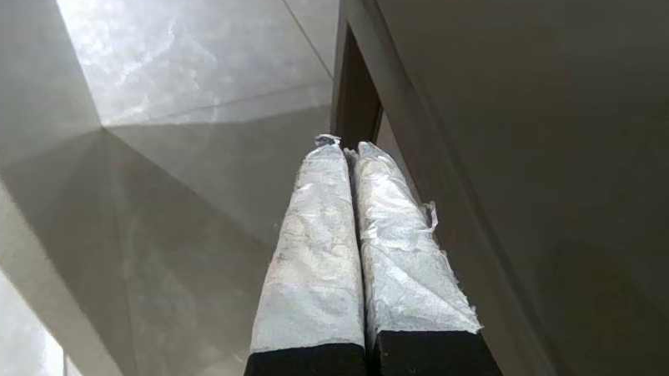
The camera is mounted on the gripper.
| estimated depth of the spot at pixel (119, 110) | 114.8 cm |
| the spot at pixel (225, 49) camera depth | 131.0 cm |
| Euclidean the spot at pixel (225, 49)–the spot at pixel (241, 84) | 14.1 cm |
| distance from camera to the spot at pixel (545, 315) | 22.0 cm |
